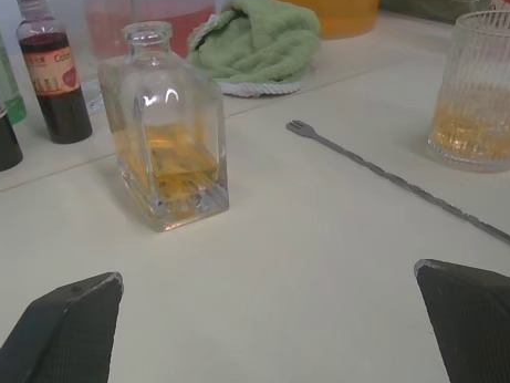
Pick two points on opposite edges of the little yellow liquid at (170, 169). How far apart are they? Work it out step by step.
Physical size ≈ 6.2 cm
Edges: (161, 126), (182, 222)
Size in pixels = sqrt((182 - 161)^2 + (222 - 126)^2) = 98 px
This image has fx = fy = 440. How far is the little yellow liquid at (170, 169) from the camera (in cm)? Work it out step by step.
Depth = focal length * physical size / size in pixels = 440 * 6.2 / 98 = 27.8 cm
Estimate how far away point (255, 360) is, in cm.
19.8
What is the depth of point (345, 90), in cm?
47.4
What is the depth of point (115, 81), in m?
0.271
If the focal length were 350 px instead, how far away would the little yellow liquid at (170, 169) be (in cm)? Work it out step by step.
Depth = focal length * physical size / size in pixels = 350 * 6.2 / 98 = 22.1 cm
